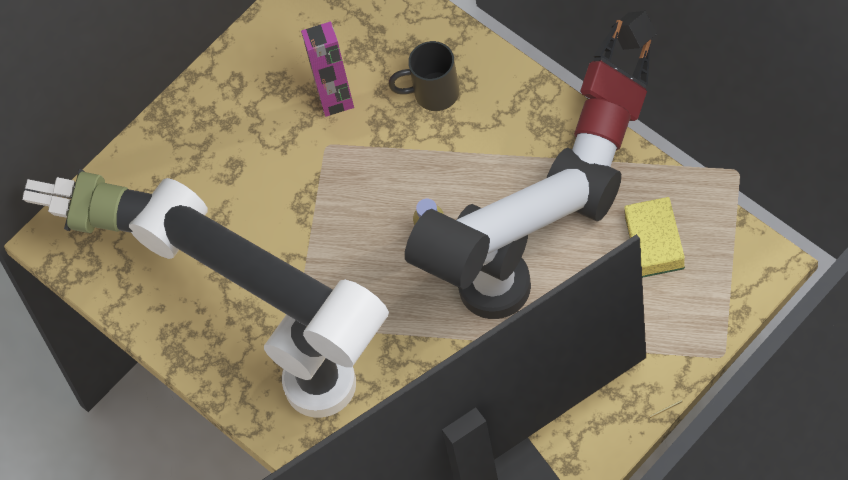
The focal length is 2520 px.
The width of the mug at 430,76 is nine centimetres.
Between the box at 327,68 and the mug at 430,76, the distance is twenty centimetres.
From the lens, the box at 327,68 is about three hundred eighty-two centimetres away.
